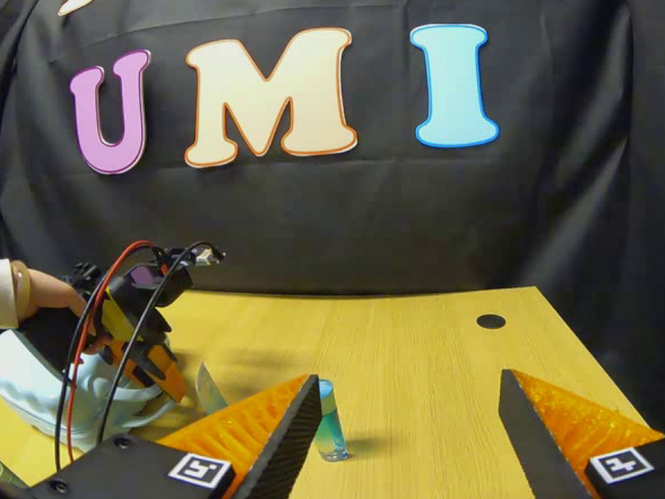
Order pixel (376, 26) and the plain wooden table at (422, 481) by distance to the camera: which is closest?
Closer: the plain wooden table at (422, 481)
If I drew a straight line from pixel (200, 51) to pixel (376, 26), how long would it be, in centimetres?
About 40.9 centimetres apart.
Please verify whether the lens is less than 100 centimetres from pixel (516, 307). Write 1 for yes and 0 for no.
1
What's the depth of pixel (200, 323) in this frame, in centimetres?
About 74.3 centimetres from the camera.
